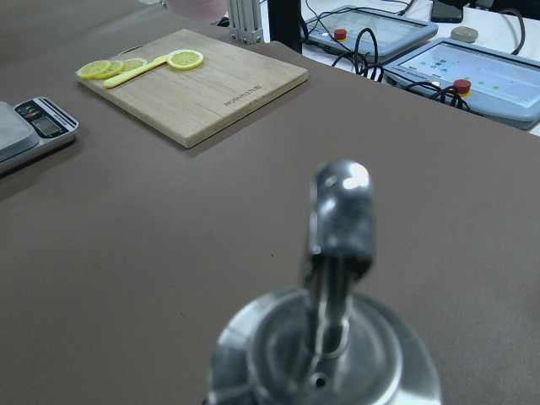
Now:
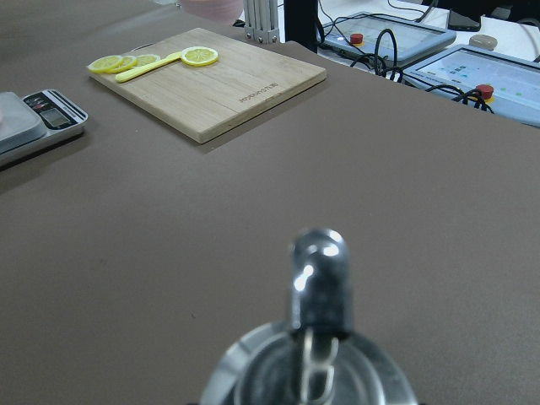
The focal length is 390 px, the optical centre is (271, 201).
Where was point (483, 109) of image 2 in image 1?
[460, 104]
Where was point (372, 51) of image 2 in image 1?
[353, 49]
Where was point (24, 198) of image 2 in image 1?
[21, 207]
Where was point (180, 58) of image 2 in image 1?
[166, 62]
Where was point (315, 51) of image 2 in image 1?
[298, 49]
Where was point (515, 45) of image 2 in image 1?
[496, 37]
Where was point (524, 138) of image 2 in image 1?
[494, 135]
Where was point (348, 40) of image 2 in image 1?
[332, 35]
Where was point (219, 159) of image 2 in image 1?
[206, 162]
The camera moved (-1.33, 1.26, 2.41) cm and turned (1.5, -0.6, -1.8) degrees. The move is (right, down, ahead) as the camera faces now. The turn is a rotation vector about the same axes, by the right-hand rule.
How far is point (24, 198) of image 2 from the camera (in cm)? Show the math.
Same point in image 1: (21, 207)
Lens distortion: small
With the camera's turn undone = (21, 207) rotated by (-1.5, 0.6, 1.8) degrees = (26, 209)
Shift in y = 209 − 198 = 11 px
Pixels from centre = 209 − 201 = 8 px
Depth = (focal length × move down − pixels from centre × move ahead) / shift = (390 × 1.26 − 8 × 2.41) / 11 = (491.4 − 19.28) / 11 = 472.12 / 11 = 42.9 cm
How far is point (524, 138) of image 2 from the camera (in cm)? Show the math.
Same point in image 1: (494, 135)
Lens distortion: small
With the camera's turn undone = (494, 135) rotated by (-1.5, 0.6, 1.8) degrees = (500, 152)
Shift in x = 500 − 524 = -24 px
Pixels from centre = 500 − 271 = 229 px
Depth = (focal length × move right − pixels from centre × move ahead) / shift = (390 × (-1.33) − 229 × 2.41) / (-24) = (-518.7 − 551.89) / (-24) = -1070.59 / (-24) = 44.6 cm
